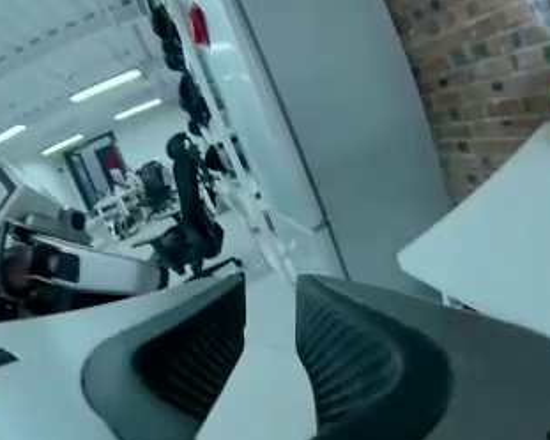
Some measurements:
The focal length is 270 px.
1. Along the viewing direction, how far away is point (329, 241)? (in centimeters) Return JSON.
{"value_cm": 82.8}
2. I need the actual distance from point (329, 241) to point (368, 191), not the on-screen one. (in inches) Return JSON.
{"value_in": 7.8}
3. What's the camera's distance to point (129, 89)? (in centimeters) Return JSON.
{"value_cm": 349.9}
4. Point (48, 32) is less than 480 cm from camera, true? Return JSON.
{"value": true}
